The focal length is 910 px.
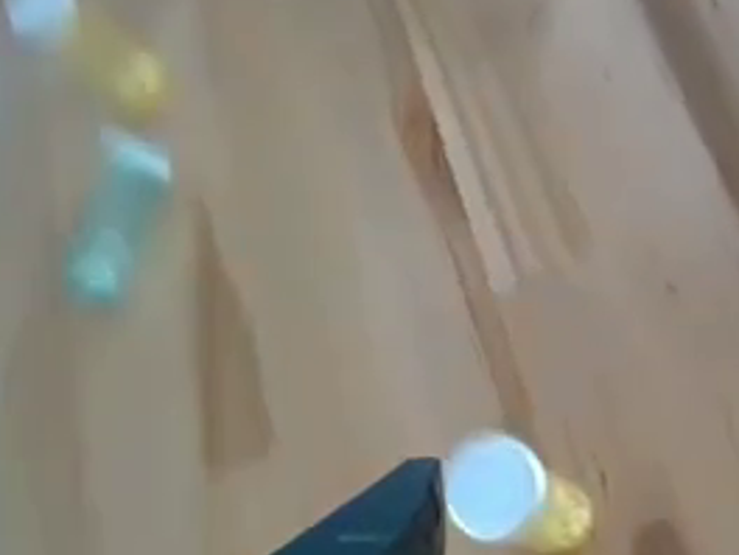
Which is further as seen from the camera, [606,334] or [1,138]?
[1,138]

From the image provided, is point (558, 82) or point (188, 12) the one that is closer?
point (558, 82)

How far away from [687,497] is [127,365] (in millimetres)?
228

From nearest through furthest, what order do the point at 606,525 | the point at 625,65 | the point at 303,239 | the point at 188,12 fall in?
1. the point at 606,525
2. the point at 625,65
3. the point at 303,239
4. the point at 188,12

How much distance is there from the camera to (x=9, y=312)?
1.397 ft

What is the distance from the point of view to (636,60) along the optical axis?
325mm

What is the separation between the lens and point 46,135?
1.501ft

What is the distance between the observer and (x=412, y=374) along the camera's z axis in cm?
32.2

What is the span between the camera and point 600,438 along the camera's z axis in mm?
281

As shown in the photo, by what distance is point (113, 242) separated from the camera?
0.403 m

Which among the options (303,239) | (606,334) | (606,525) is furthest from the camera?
(303,239)

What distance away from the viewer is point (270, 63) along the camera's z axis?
0.409 meters

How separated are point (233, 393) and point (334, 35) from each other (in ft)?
0.511

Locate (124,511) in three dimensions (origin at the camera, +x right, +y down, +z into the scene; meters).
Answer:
(-0.089, 0.088, 0.359)

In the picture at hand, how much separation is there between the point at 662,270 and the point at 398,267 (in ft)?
0.322

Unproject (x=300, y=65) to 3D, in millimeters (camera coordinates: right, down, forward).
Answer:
(-26, -88, 400)

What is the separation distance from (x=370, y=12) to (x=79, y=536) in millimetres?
237

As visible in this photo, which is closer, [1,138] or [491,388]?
[491,388]

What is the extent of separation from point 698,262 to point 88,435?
0.244 meters

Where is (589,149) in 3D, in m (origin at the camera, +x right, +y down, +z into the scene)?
(0.079, -0.046, 0.321)

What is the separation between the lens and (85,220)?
1.386 feet

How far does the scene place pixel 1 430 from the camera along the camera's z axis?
1.321 ft
